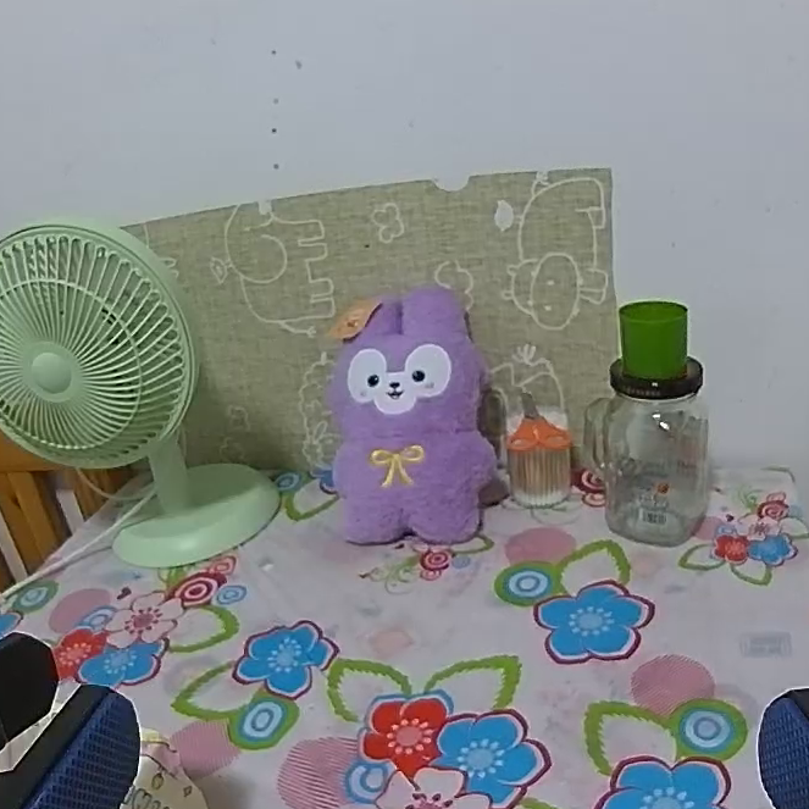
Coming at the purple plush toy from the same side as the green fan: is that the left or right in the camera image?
Left
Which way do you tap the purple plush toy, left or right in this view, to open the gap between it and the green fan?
Right
